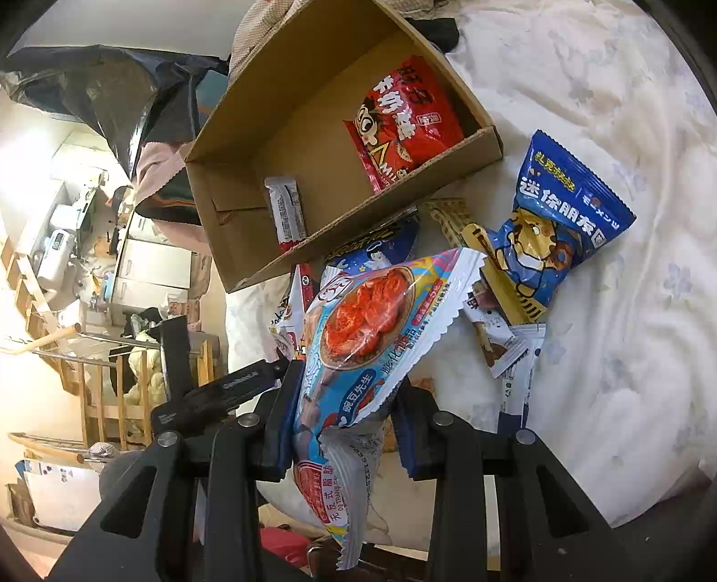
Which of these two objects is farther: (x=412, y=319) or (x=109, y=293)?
(x=109, y=293)

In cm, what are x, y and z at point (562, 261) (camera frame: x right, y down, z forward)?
(11.3, -1.7, 12.3)

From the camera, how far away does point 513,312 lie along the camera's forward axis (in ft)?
0.468

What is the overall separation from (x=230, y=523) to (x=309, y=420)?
46 millimetres

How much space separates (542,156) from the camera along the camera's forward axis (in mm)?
118

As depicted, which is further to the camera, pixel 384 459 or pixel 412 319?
pixel 384 459

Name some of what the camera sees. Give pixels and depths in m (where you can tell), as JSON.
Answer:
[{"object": "bedcover", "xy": [629, 312]}, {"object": "red snack bag", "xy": [402, 127], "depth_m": 0.182}, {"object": "small grey-and-red bar", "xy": [287, 213], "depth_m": 0.293}, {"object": "blue snack bag", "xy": [556, 218], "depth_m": 0.117}, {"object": "open cardboard box", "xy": [249, 240], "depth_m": 0.313}]

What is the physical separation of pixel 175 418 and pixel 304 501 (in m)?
0.184

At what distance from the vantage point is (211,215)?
281 mm

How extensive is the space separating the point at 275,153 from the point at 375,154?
6.68 inches

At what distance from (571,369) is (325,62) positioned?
33.5 cm

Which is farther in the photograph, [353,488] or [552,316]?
[552,316]

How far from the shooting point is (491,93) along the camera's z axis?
183mm

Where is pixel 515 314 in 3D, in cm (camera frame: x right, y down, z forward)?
(9.1, 1.3, 14.2)

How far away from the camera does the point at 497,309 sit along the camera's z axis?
0.153 meters

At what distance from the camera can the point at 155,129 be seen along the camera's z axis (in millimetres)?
516

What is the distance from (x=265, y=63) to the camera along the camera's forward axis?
18.4 cm

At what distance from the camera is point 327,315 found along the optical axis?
0.102 m
